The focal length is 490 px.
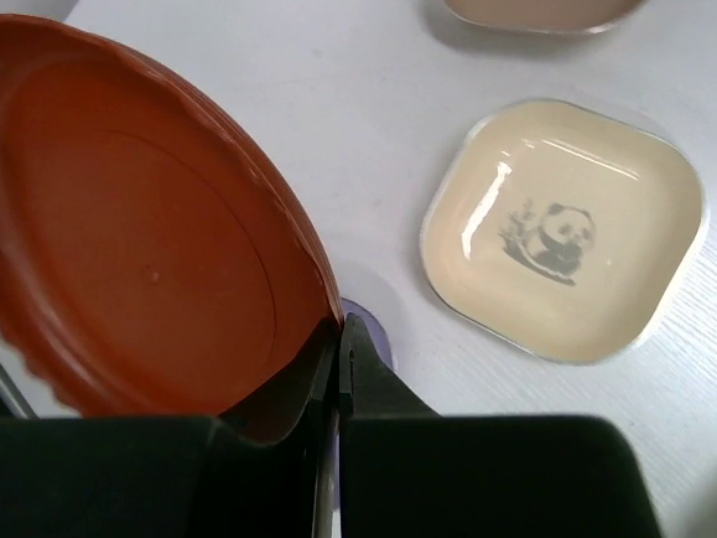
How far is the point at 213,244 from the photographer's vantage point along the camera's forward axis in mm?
159

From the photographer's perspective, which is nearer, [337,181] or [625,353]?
[625,353]

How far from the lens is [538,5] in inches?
13.02

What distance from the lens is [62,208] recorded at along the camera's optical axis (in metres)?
0.179

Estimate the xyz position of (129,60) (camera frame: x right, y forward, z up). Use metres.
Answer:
(-0.061, 0.129, 0.056)

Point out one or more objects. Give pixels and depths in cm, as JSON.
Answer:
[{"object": "cream panda plate", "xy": [564, 229], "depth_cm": 31.5}]

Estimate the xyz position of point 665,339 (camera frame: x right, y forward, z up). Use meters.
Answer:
(0.186, 0.293, -0.042)

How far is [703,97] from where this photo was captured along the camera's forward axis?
0.978 ft

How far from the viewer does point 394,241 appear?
13.73 inches

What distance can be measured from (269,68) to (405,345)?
24.3 cm

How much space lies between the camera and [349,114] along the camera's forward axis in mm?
367

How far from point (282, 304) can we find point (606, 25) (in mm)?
276

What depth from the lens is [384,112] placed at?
1.178ft

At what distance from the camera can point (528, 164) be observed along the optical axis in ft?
1.068

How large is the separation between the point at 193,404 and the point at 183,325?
0.034 meters

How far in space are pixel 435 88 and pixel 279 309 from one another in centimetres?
25.2

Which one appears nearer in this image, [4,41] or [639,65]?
[4,41]

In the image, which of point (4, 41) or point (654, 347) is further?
point (654, 347)
